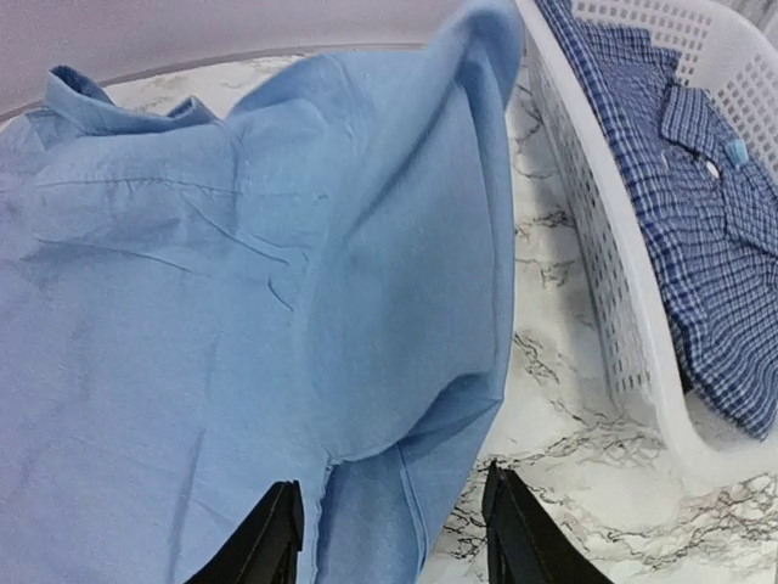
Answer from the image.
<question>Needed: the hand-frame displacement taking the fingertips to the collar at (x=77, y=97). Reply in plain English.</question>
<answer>Go 20.6cm to the left, 11.1cm up and 18.8cm forward.</answer>
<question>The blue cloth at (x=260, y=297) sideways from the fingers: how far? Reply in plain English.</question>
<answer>Roughly 7.3cm to the left.</answer>
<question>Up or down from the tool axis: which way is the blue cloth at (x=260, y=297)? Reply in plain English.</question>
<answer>In the end effector's frame, the vertical direction toward the blue cloth at (x=260, y=297) is down.</answer>
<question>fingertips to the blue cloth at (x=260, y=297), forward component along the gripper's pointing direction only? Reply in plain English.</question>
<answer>About 16.3cm, forward only.</answer>
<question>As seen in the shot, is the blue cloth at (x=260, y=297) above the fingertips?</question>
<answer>Yes.</answer>
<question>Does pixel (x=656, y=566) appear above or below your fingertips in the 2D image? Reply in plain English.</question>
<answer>Pixel (x=656, y=566) appears below the fingertips in the 2D image.</answer>
